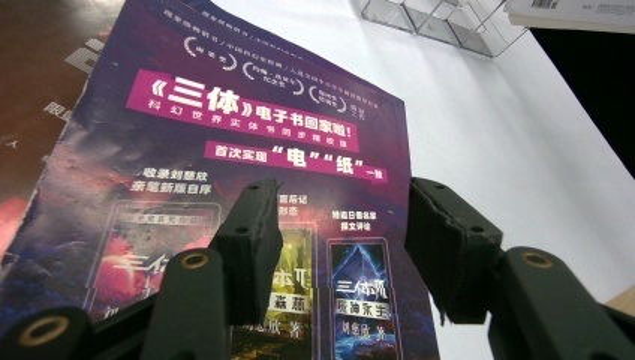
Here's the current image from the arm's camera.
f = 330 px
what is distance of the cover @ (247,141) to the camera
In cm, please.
I'd say 16.6 cm.

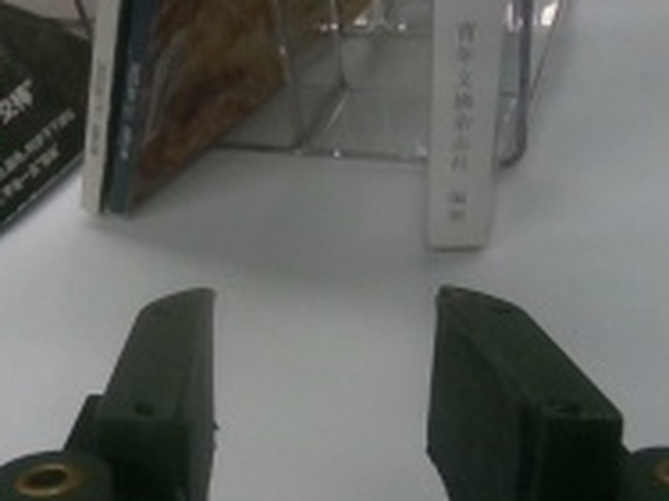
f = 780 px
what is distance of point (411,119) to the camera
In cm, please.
I'd say 30.1 cm.

